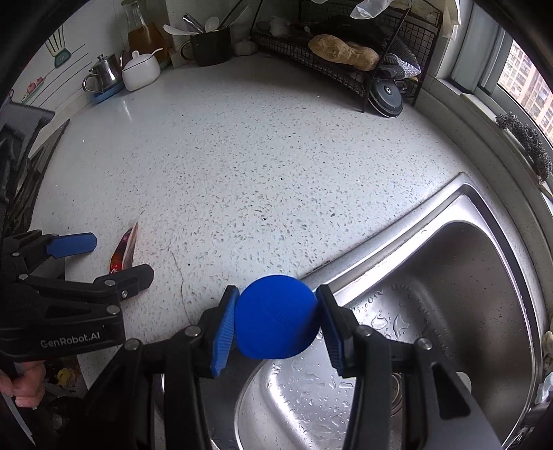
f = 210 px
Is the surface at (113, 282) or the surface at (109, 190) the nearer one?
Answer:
Pretty sure it's the surface at (113, 282).
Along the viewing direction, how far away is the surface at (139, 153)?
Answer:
Estimated at 19.4 cm.
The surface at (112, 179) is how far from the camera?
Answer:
17.9 cm.
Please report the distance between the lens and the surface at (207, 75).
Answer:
Depth: 28.7 cm.
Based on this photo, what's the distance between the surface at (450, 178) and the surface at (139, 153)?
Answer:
Just about 38.1 cm.
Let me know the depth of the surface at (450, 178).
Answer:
The depth is 18.4 cm.
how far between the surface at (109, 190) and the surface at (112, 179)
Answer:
Just about 1.7 cm.
